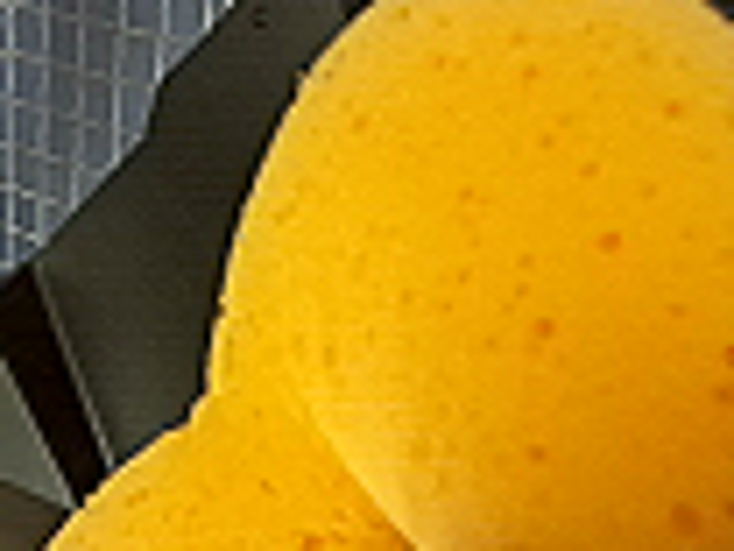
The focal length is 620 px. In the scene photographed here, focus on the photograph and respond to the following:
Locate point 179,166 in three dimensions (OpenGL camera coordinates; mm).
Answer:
(-95, 55, -316)

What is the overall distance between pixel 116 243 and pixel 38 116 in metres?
0.41

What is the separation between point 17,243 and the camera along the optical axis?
0.78 m

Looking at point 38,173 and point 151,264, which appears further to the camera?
point 38,173

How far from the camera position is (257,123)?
28.5 cm

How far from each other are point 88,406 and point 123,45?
15.41 inches

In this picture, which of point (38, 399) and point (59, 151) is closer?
point (38, 399)

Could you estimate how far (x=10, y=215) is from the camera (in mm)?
768

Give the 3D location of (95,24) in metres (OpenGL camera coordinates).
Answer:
(-0.277, 0.256, -0.639)

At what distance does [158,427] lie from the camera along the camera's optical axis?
1.254 feet

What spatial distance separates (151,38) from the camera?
0.61 metres

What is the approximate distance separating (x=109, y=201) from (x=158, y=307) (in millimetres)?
78

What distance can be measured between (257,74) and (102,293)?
199mm

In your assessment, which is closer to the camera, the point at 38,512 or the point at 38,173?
the point at 38,512

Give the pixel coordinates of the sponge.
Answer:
[561, 286]

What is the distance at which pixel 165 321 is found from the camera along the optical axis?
372 mm

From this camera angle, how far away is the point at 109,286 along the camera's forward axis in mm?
397

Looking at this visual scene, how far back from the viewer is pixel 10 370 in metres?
0.40
